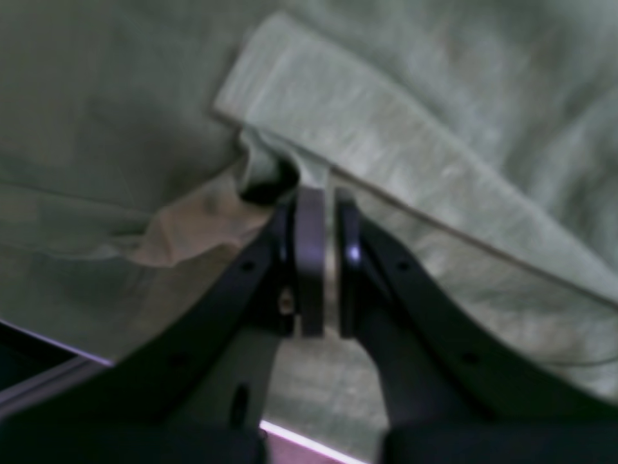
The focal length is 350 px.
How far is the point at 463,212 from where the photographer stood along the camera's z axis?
5.66 inches

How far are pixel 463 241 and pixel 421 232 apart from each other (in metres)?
0.018

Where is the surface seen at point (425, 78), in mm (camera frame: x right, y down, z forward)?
(49, -65, 146)

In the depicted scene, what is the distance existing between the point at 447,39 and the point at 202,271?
155mm

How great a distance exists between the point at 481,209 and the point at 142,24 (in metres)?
0.187

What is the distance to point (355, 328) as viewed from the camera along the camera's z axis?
0.100 metres

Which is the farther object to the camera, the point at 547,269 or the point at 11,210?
the point at 11,210

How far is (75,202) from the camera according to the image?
0.200 metres

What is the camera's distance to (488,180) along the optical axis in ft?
0.459

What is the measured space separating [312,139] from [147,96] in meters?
0.092

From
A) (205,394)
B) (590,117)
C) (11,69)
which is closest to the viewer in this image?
(205,394)

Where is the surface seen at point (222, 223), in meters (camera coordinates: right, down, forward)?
(-0.035, -0.004, 0.148)

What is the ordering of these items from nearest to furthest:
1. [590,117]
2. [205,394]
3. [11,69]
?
[205,394] → [590,117] → [11,69]

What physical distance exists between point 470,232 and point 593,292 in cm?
5.2

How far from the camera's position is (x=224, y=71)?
0.563ft

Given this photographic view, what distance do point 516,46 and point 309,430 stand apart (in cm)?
19.5

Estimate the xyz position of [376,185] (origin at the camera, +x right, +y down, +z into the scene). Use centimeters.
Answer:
(2.9, -2.0, 15.2)

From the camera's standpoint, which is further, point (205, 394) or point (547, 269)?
point (547, 269)

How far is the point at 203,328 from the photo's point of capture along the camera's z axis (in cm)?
6.6

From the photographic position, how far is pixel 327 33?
0.517ft

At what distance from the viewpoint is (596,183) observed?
13.1 cm

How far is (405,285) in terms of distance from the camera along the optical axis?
2.95 inches

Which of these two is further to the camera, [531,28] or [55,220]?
[55,220]
